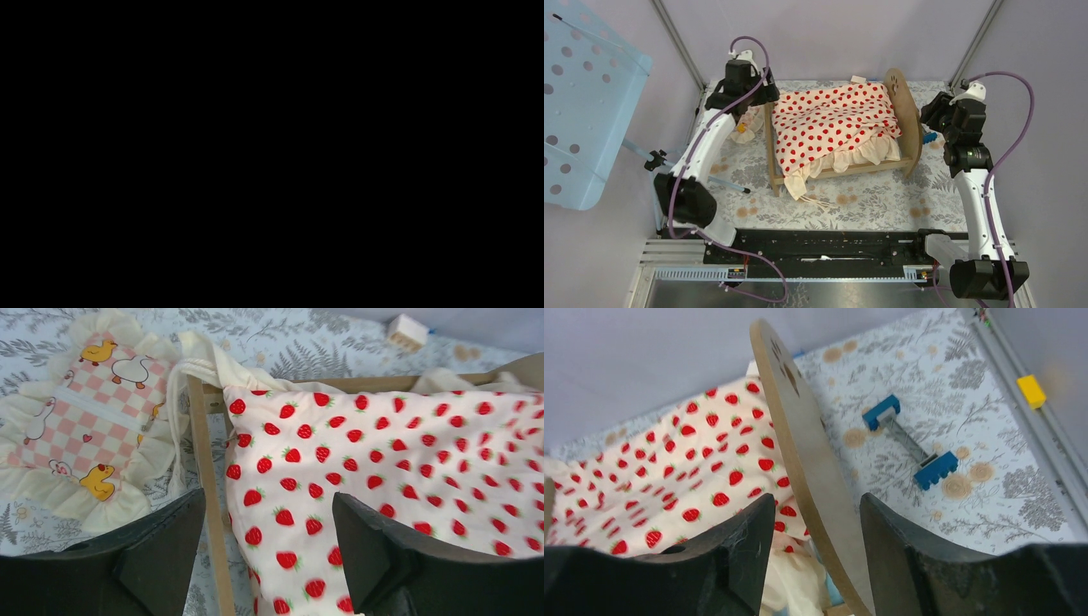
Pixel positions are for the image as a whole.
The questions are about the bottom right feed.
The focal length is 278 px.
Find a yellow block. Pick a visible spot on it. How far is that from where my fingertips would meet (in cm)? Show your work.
Where the fingertips would meet: at (817, 499), depth ≈ 14.9 cm
Yellow block: at (1031, 391), depth ≈ 44.4 cm
Forward = object depth - fingertip depth = 44.4 - 14.9 = 29.5 cm
Right of the fingertips ≈ 34.5 cm
Down from the fingertips ≈ -13.8 cm
Distance = √(forward² + right² + down²) = √(29.5² + 34.5² + (-13.8)²) = 47.4 cm
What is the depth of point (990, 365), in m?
0.46
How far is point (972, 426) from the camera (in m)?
0.43
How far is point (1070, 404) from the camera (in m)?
0.40
